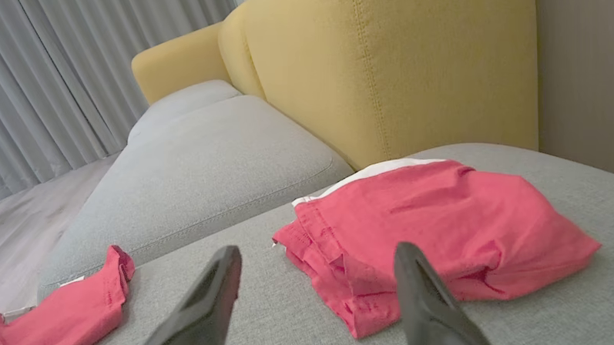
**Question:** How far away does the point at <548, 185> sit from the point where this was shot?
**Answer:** Roughly 327 millimetres.

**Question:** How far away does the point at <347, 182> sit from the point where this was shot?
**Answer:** Roughly 342 millimetres.

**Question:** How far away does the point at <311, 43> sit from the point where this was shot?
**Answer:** Roughly 708 millimetres.

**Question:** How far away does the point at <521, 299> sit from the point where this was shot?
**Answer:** Roughly 212 millimetres.

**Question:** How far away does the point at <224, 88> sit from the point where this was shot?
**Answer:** Roughly 2069 millimetres.

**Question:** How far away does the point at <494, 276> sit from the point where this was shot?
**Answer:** Roughly 208 millimetres.

